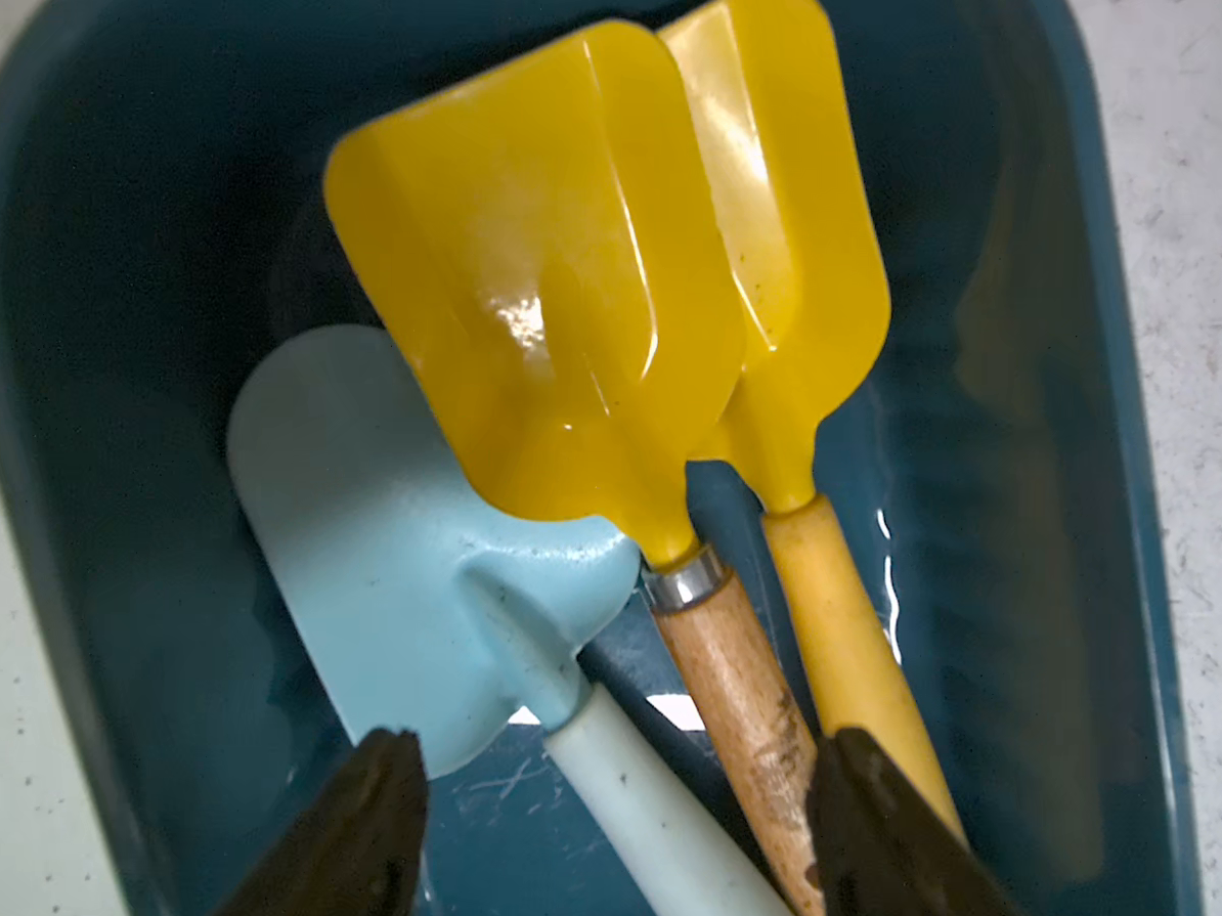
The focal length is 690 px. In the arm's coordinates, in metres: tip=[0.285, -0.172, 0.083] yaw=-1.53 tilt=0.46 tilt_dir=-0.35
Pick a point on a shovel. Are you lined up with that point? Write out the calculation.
Shovel: pixel (447, 604)
Going straight down, the gripper lands at: (569, 600)
Error right in the image ~ -0.027 m
Error up in the image ~ 0.000 m
Image right, in the arm's axes = (cos(yaw), sin(yaw)) = (cos(-1.53), sin(-1.53)) = (0.041, -0.999)
Image up, in the arm's axes = (-sin(yaw), cos(yaw)) = (0.999, 0.041)
Move = error right * image right + error up * image up = -0.027 * (0.041, -0.999) + 0.000 * (0.999, 0.041) = (-0.001, 0.027) m
Goal = tip + move = (0.285, -0.172) + (-0.001, 0.027) = (0.284, -0.145) m
Distance to move = sqrt((-0.001)**2 + 0.027**2) = 0.027 m
Lined up (within 0.02 m)? 0.027 >= 0.02, so no
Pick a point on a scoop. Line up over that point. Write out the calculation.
Scoop: pixel (515, 200)
Going straight down, the gripper lands at: (569, 600)
Error right in the image ~ -0.012 m
Error up in the image ~ 0.079 m
Image right, in the arm's axes = (cos(yaw), sin(yaw)) = (cos(-1.53), sin(-1.53)) = (0.041, -0.999)
Image up, in the arm's axes = (-sin(yaw), cos(yaw)) = (0.999, 0.041)
Move = error right * image right + error up * image up = -0.012 * (0.041, -0.999) + 0.079 * (0.999, 0.041) = (0.078, 0.015) m
Goal = tip + move = (0.285, -0.172) + (0.078, 0.015) = (0.363, -0.157) m
Distance to move = sqrt(0.078**2 + 0.015**2) = 0.079 m
Already lined up (within 0.02 m)? 0.079 >= 0.02, so no
